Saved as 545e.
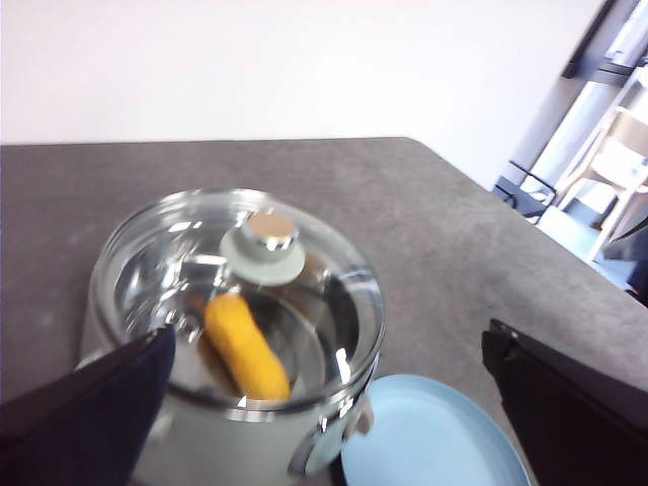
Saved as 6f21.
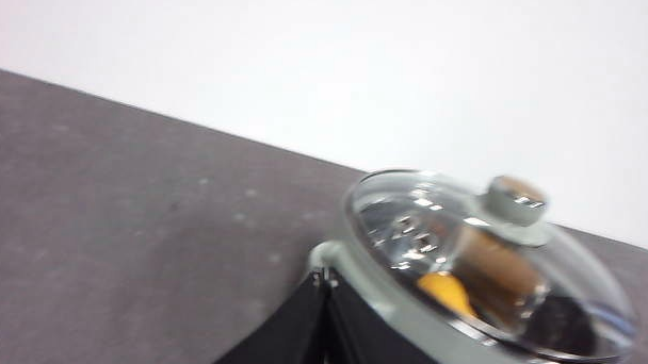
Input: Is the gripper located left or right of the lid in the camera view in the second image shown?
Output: left
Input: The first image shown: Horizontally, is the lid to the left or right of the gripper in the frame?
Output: left
